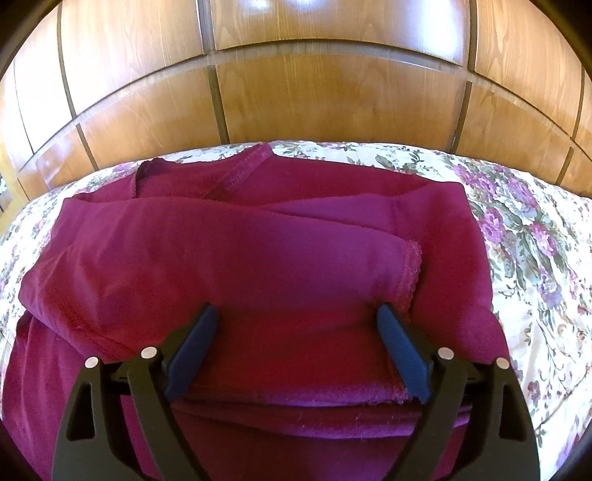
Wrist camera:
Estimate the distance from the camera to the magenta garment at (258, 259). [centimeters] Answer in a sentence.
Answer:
The magenta garment at (258, 259) sits about 11 cm away.
